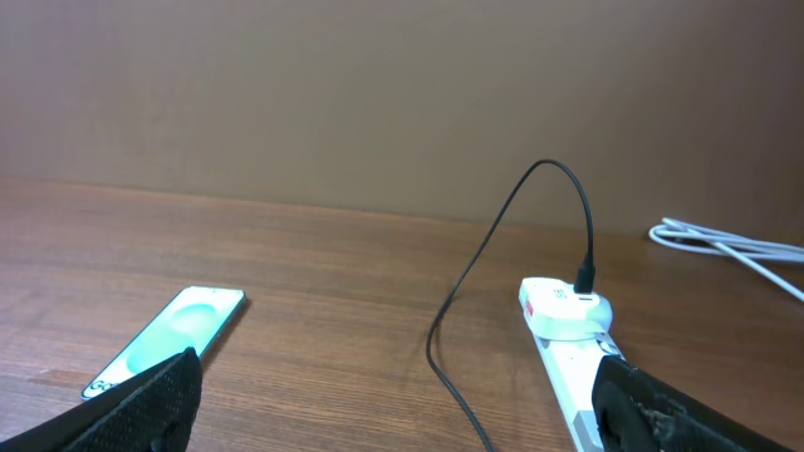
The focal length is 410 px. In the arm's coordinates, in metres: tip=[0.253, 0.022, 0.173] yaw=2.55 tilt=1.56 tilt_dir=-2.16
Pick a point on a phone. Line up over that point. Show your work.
Phone: pixel (189, 325)
Where the gripper would land: below the image
Error right in the image ~ -0.184 m
Error up in the image ~ 0.225 m
Image right, in the arm's axes = (cos(yaw), sin(yaw)) = (cos(2.55), sin(2.55)) = (-0.830, 0.558)
Image up, in the arm's axes = (-sin(yaw), cos(yaw)) = (-0.558, -0.830)
Move = error right * image right + error up * image up = -0.184 * (-0.830, 0.558) + 0.225 * (-0.558, -0.830) = (0.027, -0.289) m
Target = tip + move = (0.253, 0.022) + (0.027, -0.289) = (0.280, -0.267) m
Length of the move = sqrt(0.027**2 + (-0.289)**2) = 0.290 m
Lined up already (within 0.02 m)? 0.290 >= 0.02, so no
